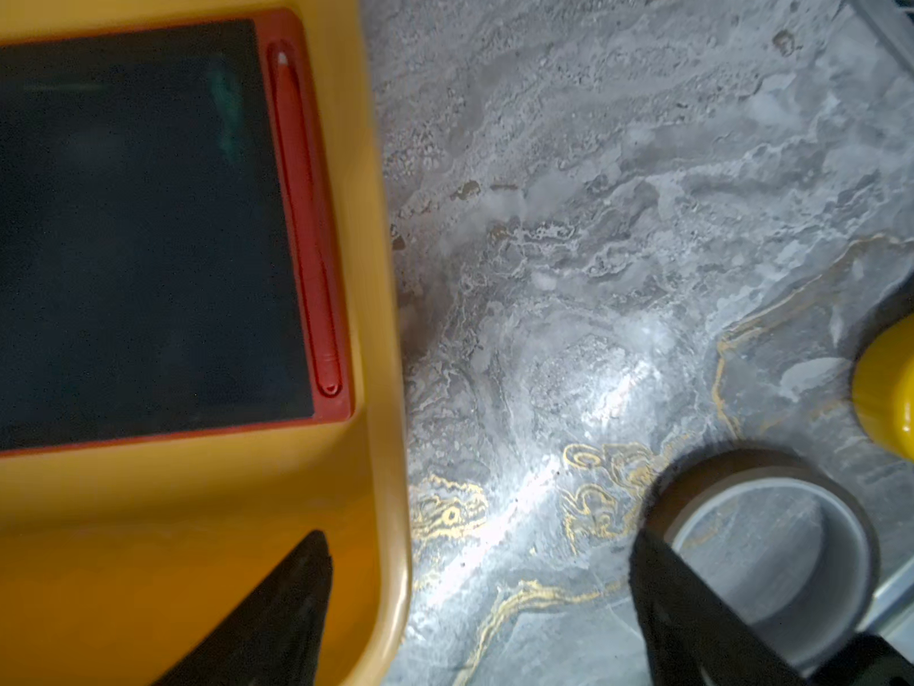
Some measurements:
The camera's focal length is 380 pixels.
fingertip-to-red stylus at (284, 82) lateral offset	Left: 7.6 cm
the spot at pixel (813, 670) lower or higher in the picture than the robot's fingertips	Lower
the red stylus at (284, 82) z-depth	14.2 cm
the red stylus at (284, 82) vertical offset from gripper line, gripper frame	Up: 10.3 cm
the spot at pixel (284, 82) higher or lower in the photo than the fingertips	Higher
